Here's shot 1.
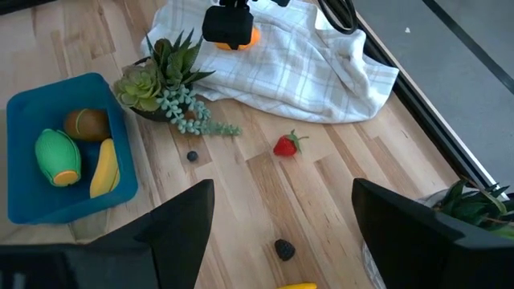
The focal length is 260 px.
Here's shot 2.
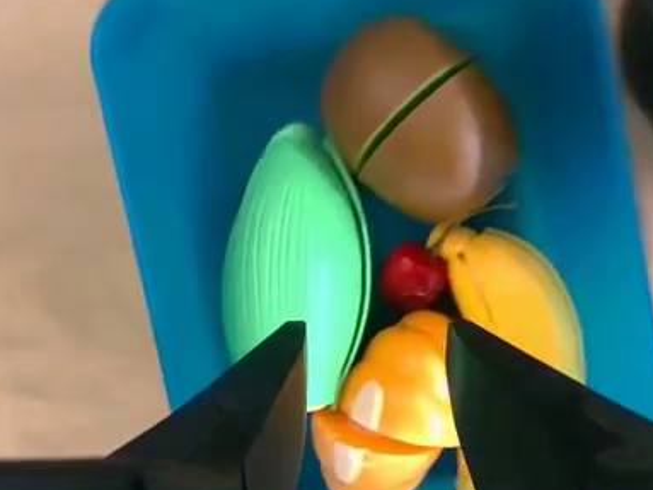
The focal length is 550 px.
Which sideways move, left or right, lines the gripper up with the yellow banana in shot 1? Left.
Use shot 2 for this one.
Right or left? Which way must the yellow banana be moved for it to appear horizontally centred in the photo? Left.
